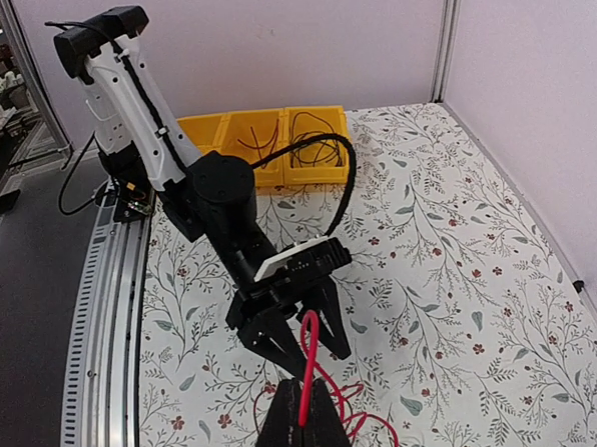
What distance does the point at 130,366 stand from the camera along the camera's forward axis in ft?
1.38

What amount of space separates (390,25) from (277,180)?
0.48 m

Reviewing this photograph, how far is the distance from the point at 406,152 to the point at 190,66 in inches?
20.61

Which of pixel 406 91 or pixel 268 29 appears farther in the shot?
pixel 406 91

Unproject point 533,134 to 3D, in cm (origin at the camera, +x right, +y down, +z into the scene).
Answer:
(45.3, -17.0, 53.5)

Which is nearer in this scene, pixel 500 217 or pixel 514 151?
pixel 500 217

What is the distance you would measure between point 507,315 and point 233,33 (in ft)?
2.49

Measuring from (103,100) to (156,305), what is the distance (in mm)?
315

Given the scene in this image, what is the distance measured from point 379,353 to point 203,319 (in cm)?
25.0

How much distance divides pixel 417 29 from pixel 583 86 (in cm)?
45.3

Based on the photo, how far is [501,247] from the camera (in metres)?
0.51

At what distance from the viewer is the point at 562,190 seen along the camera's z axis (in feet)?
1.59

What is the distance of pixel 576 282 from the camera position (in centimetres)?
45.4

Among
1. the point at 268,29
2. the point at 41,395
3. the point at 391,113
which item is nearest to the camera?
the point at 41,395

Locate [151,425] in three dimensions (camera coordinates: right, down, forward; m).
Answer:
(-0.192, 0.266, 0.366)

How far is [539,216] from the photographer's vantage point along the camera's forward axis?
0.55 metres

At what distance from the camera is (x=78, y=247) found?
567 millimetres

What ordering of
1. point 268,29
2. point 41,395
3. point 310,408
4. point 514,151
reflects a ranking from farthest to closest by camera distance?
point 268,29 → point 514,151 → point 41,395 → point 310,408

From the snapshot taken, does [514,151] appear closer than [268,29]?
Yes

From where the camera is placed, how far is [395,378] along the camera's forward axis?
1.300ft

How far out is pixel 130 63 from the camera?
304 mm

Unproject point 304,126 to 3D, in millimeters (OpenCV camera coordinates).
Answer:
(11, -197, 675)

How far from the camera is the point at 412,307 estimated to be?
461 millimetres
